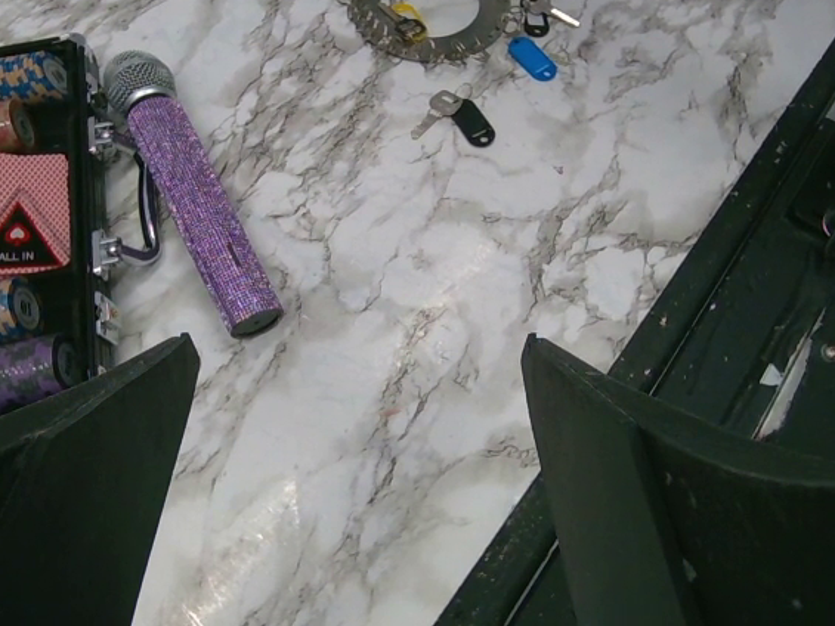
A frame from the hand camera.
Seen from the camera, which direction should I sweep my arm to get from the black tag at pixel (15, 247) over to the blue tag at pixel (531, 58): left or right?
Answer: right
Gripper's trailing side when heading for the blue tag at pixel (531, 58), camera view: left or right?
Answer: left
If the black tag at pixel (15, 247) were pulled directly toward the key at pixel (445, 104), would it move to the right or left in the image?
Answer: right
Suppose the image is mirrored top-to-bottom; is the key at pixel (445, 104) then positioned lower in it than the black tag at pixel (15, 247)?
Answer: yes
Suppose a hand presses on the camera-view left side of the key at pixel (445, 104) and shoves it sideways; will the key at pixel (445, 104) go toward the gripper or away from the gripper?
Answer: away from the gripper
